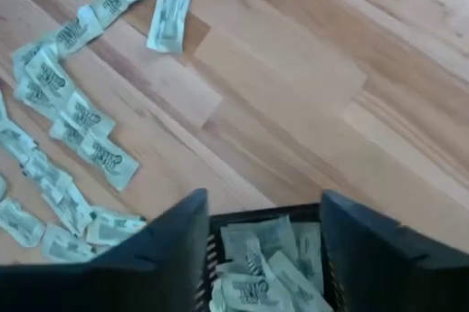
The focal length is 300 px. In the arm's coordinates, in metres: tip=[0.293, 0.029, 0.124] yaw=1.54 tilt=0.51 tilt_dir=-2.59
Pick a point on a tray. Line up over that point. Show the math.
Tray: pixel (264, 218)
Going straight down, the gripper lands at: (305, 182)
Gap right in the picture ≈ -0.029 m
Gap up in the picture ≈ -0.028 m
Picture right, in the arm's axes = (cos(yaw), sin(yaw)) = (cos(1.54), sin(1.54)) = (0.031, 1.000)
Picture up, in the arm's axes = (-sin(yaw), cos(yaw)) = (-1.000, 0.031)
Move = gap right · picture right + gap up · picture up = -0.029 · (0.031, 1.000) + (-0.028) · (-1.000, 0.031) = (0.027, -0.030) m
Target = tip + move = (0.293, 0.029) + (0.027, -0.030) = (0.320, -0.001) m
Distance to move = √(0.027² + (-0.030)²) = 0.040 m
Lined up before the move (within 0.02 m)? 0.040 ≥ 0.02, so no
